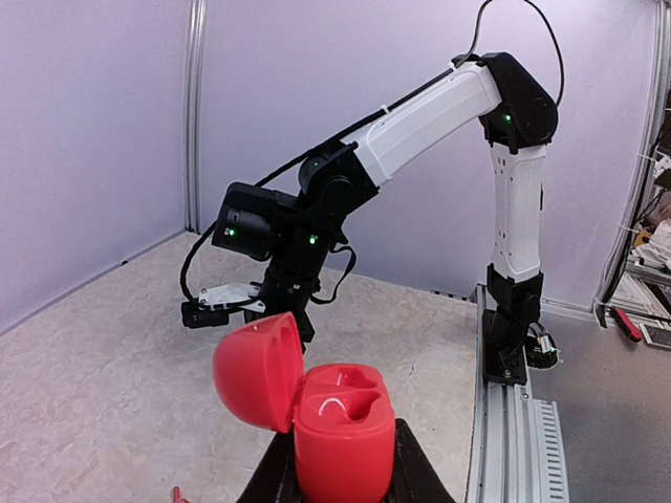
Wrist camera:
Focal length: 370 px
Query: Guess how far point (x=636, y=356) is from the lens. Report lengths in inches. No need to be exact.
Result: 21 in
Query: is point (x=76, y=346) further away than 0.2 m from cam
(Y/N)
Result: Y
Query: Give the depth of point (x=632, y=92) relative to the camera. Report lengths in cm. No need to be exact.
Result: 52 cm
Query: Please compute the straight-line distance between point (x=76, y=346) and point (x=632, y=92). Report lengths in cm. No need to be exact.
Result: 108 cm
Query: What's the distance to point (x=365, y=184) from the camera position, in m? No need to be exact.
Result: 0.36 m
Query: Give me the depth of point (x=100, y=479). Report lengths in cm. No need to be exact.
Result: 28 cm
